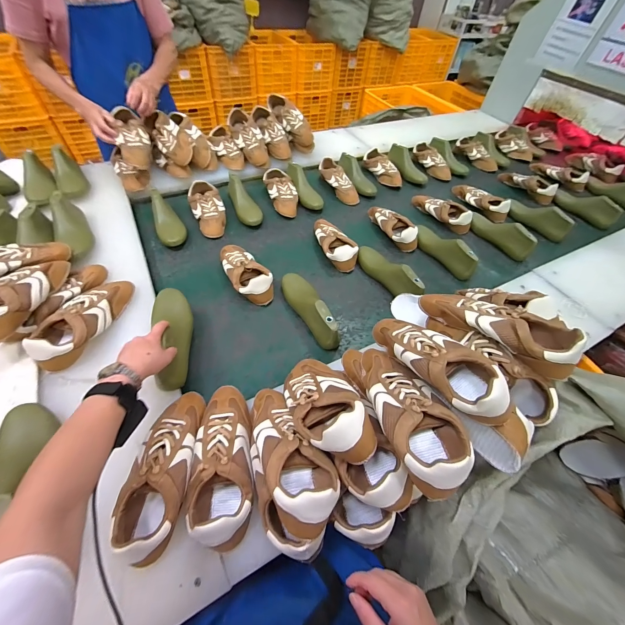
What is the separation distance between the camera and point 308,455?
42.3 centimetres

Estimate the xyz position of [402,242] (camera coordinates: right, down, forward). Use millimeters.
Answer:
(286, -222, 898)

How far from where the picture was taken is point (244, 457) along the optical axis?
461 mm

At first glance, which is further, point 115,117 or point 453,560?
point 115,117

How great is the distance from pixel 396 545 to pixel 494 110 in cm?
221.9

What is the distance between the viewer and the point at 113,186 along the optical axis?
0.966 meters

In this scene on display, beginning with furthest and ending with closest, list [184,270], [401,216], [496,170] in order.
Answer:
1. [496,170]
2. [401,216]
3. [184,270]

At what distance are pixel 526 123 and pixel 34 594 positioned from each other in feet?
7.798

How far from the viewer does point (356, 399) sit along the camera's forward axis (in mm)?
429

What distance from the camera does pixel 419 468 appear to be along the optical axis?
34.6cm

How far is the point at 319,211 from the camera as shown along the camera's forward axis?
3.420ft

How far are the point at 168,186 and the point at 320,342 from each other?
80.4cm

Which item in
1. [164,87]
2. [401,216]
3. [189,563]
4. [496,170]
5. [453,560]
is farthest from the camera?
[496,170]

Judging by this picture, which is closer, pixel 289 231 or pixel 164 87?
pixel 289 231

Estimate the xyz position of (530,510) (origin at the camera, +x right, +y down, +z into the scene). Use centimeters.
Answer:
(46.0, 41.8, 59.7)

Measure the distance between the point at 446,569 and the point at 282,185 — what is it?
109.0cm

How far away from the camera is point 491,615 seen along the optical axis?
514 mm

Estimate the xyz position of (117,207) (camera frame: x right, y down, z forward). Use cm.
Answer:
(-61.8, -33.4, 89.8)

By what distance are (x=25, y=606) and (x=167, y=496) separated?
228mm

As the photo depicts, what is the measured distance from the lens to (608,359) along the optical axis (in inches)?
41.57

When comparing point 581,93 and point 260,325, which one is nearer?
point 260,325

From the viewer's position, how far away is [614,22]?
119.3cm

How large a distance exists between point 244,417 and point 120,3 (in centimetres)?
130.4
